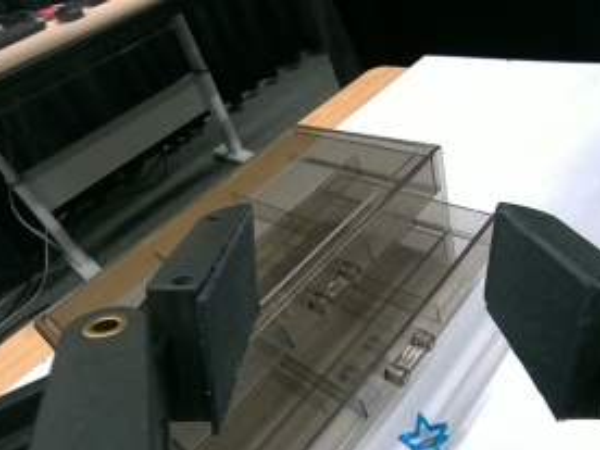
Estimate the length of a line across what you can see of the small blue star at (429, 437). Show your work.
Actual size: about 2.3 cm
Endpoints: (406, 443), (444, 434)
Size in pixels = sqrt((444 - 406)^2 + (443 - 434)^2) = 39 px
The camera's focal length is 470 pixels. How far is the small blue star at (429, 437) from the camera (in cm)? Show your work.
Depth = focal length * actual size / size in pixels = 470 * 2.3 / 39 = 27.7 cm
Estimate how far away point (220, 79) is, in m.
2.37
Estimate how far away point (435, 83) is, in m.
0.60
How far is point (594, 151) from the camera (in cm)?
42.4
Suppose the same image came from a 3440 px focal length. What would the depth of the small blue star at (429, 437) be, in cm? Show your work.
Depth = focal length * actual size / size in pixels = 3440 * 2.3 / 39 = 202.9 cm
